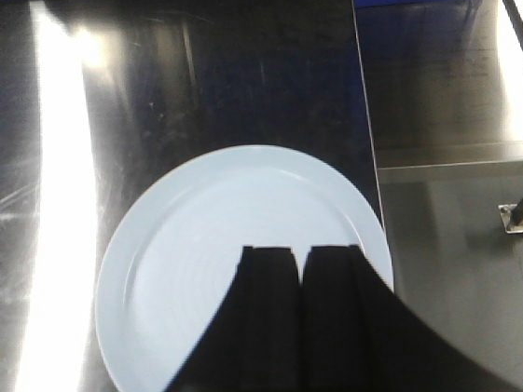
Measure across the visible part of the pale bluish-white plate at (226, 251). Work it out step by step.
Physical size ≈ 18.3 cm
Opposite edges: (95, 312), (359, 191)
Size in pixels = √((359 - 95)² + (312 - 191)²) = 290 px
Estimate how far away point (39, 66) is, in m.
0.428
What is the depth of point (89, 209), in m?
0.344
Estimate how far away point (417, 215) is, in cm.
122.7
